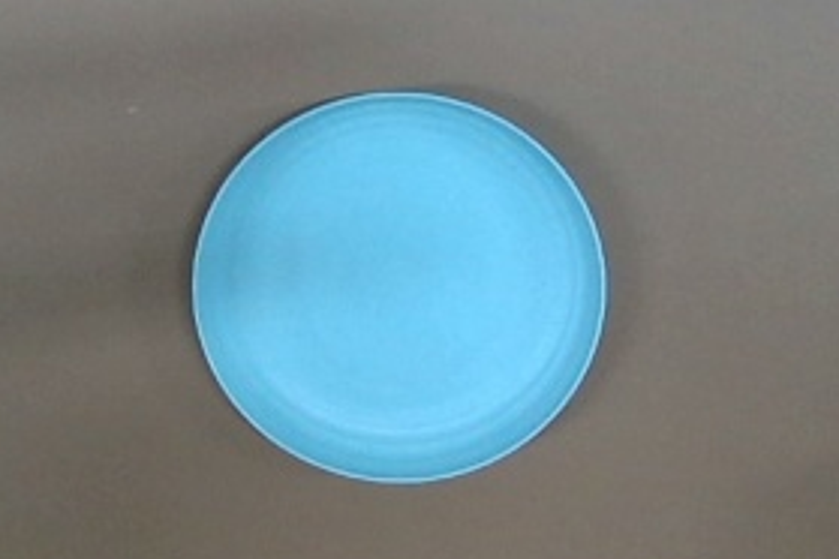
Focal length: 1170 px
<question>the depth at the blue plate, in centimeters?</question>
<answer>58.3 cm</answer>
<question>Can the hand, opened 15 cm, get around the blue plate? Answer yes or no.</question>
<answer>no</answer>
